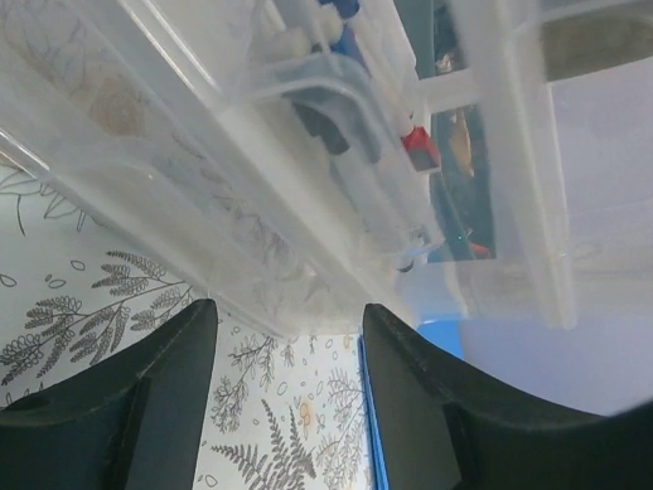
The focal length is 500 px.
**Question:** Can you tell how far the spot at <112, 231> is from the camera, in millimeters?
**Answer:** 174 mm

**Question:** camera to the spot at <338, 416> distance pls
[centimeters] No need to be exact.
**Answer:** 32 cm

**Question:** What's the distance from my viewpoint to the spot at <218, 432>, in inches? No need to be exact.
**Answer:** 8 in

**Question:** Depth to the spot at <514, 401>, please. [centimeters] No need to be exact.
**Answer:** 8 cm

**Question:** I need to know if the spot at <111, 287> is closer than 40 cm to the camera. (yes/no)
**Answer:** yes

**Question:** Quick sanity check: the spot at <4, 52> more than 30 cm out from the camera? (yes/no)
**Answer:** no

